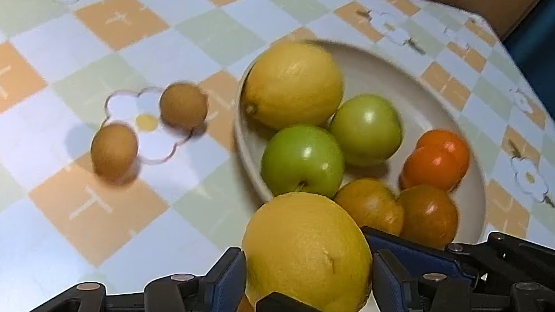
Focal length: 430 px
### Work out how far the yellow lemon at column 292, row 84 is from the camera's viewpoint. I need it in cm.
Approx. 24.8 cm

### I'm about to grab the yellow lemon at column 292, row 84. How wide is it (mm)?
Approx. 58 mm

